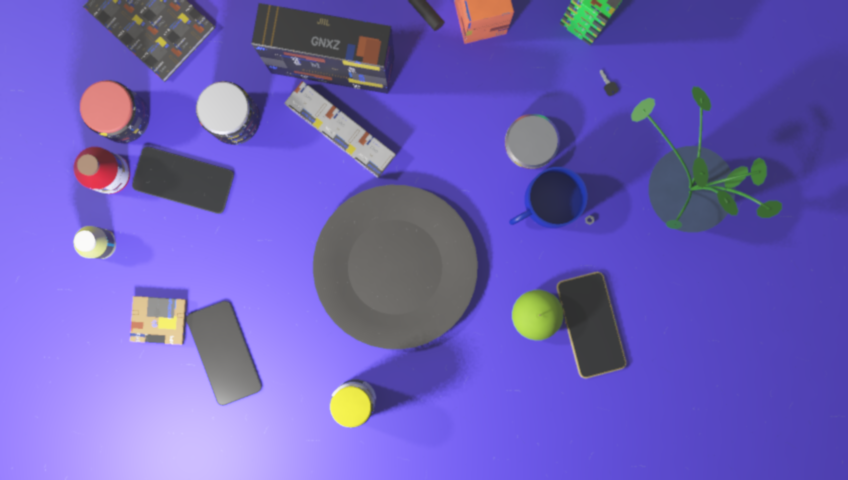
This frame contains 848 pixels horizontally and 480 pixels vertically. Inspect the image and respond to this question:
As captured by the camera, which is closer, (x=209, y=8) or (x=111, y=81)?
(x=111, y=81)

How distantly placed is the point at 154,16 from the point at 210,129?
0.255 meters

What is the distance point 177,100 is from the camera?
2.464 m

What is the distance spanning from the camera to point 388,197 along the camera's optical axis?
2.443m

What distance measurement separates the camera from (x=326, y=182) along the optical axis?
8.071 feet

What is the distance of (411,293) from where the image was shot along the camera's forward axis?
2.450 meters

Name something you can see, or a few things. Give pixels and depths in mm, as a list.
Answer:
- phone (223, 353): 2442 mm
- bottle (94, 242): 2336 mm

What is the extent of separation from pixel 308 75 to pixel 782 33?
29.82 inches

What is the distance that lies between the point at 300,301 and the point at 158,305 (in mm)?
222

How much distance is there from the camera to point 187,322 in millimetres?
2444

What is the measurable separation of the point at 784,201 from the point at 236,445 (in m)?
0.950

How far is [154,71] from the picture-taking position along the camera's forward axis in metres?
2.444

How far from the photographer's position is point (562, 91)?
246.7cm

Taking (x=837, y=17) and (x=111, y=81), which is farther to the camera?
(x=837, y=17)

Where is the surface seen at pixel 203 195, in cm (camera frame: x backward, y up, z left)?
(-245.0, 7.0, 34.9)

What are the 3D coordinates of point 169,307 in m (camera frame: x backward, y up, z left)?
(-2.425, -0.106, 0.398)

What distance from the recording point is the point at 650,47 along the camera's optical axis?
2.470 metres
